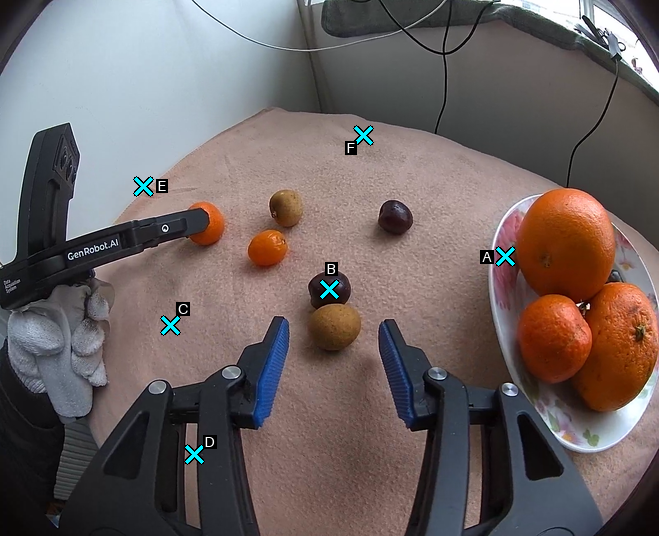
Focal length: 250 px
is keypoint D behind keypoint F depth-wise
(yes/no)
No.
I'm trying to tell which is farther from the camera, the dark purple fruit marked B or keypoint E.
keypoint E
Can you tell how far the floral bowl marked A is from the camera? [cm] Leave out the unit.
12.1
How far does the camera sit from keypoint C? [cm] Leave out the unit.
15.7
